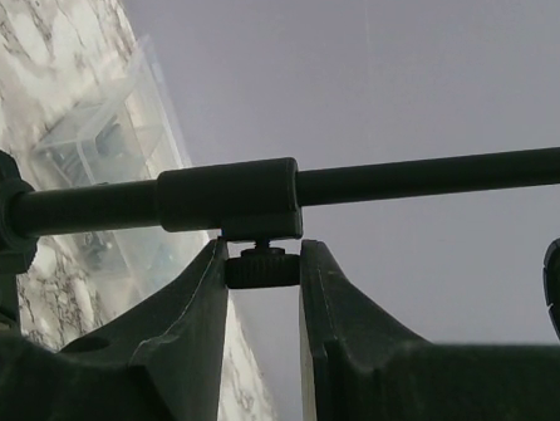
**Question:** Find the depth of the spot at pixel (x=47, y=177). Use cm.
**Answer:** 30.1 cm

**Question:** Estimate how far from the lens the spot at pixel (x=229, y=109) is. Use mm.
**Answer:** 563 mm

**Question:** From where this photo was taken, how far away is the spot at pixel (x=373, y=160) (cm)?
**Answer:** 60.9 cm

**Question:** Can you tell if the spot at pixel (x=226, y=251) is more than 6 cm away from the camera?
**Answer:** Yes

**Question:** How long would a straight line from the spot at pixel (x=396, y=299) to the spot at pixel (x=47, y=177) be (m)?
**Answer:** 0.601 m

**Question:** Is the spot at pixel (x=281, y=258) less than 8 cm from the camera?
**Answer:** No

